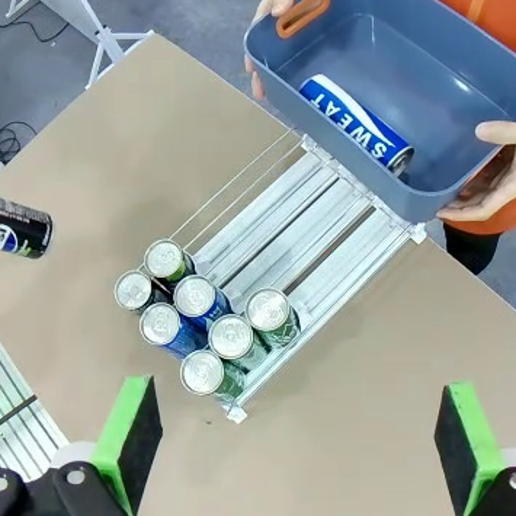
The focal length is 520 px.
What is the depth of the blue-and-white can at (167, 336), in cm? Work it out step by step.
Real size: about 4.4 cm
Edges: (159, 347), (182, 318)
Apparent size = sqrt((182 - 159)^2 + (347 - 318)^2) = 37 px
Distance from the camera = focal length * real size / apparent size = 520 * 4.4 / 37 = 61.8 cm
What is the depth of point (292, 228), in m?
0.78
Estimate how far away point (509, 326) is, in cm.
69.0
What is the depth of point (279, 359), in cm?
70.5
